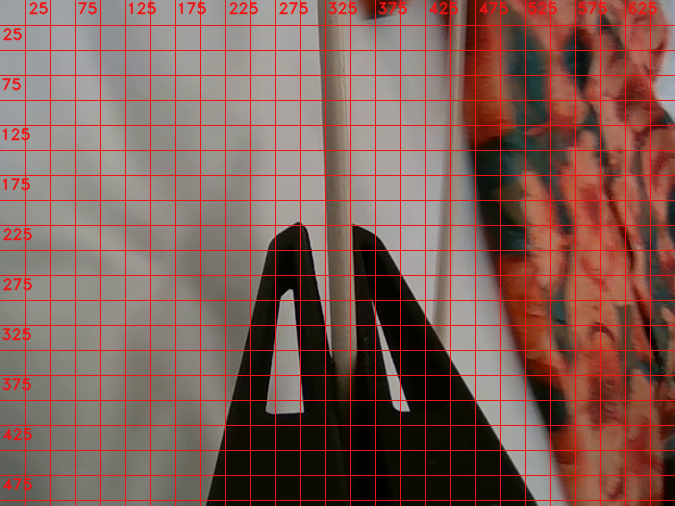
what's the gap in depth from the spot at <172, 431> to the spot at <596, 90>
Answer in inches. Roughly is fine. 13 in
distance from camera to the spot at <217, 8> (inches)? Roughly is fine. 7 in
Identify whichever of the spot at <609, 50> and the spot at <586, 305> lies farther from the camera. the spot at <609, 50>
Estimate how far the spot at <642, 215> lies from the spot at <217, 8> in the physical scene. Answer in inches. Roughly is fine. 18 in
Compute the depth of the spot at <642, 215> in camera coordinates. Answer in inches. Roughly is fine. 20 in
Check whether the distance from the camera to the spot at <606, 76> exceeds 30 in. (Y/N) N
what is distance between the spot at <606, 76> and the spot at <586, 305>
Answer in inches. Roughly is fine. 8 in
